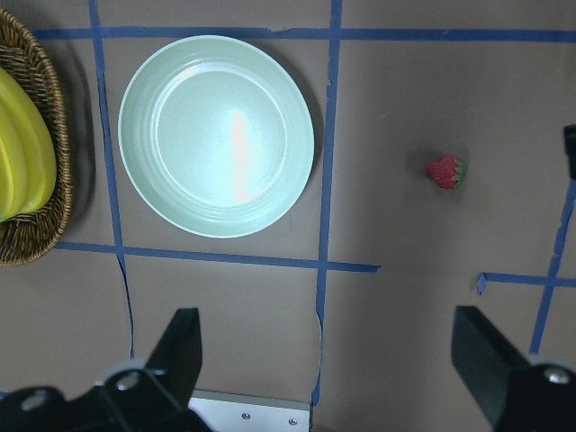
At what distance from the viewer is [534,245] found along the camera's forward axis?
1.399 feet

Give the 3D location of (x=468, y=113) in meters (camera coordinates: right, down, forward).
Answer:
(0.163, -0.095, 0.395)

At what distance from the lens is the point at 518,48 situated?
1.225ft

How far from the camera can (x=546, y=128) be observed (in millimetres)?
391

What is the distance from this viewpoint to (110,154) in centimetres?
45.4

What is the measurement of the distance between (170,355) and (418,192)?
0.355 m

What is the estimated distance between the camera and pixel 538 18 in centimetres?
36.5

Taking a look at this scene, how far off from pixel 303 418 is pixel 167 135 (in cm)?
36.9

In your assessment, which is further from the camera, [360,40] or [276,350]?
[276,350]

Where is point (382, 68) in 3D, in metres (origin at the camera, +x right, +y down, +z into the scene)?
(0.081, -0.136, 0.393)

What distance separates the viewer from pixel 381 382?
0.501 metres

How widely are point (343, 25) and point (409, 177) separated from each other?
0.517 feet

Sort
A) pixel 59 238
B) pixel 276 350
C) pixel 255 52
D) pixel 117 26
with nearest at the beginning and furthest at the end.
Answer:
1. pixel 255 52
2. pixel 117 26
3. pixel 59 238
4. pixel 276 350

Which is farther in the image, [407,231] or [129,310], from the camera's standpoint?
[129,310]

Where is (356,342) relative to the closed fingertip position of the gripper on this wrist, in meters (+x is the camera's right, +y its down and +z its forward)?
(0.060, 0.110, 0.329)

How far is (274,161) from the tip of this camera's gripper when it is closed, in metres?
0.283

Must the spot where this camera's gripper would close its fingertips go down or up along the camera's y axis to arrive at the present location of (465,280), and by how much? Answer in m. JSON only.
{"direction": "down", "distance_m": 0.031}

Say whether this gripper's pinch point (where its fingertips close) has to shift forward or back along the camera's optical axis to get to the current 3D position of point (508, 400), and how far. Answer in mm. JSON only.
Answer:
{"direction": "back", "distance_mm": 61}

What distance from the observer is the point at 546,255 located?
16.84 inches

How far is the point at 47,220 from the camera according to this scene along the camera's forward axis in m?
0.467

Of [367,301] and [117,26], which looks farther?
[367,301]

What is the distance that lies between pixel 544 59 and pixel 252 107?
10.60 inches

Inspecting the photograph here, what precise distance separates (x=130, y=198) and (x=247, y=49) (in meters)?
0.211

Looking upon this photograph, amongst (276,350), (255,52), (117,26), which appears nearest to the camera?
(255,52)

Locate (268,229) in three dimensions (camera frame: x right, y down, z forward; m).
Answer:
(-0.029, 0.017, 0.458)

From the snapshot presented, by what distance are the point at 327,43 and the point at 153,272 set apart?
31.7 cm

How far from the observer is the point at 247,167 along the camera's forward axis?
43.1 cm
